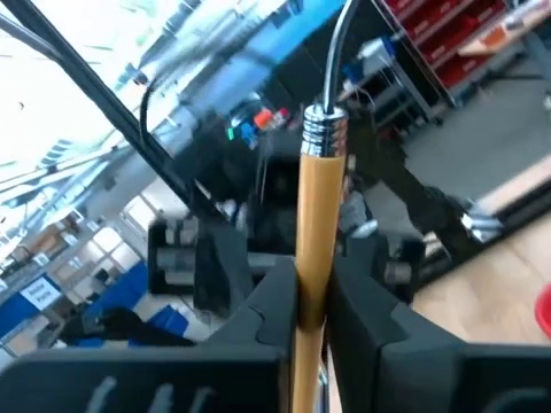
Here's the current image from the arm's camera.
[INFO] camera-to-spot at pixel (40, 33) distance (cm): 77.9
[INFO] larger camera distance the spot at pixel (459, 262) or the spot at pixel (519, 18): spot at pixel (519, 18)
[INFO] camera-to-spot at pixel (483, 103) distance (cm): 379.5
[INFO] camera proximity the spot at pixel (481, 184) vs the spot at pixel (232, 271): spot at pixel (232, 271)
[INFO] the spot at pixel (457, 219) distance from lens (cm): 74.1
[INFO] distance between the spot at pixel (459, 262) and the spot at pixel (40, 33) (cm): 99.6
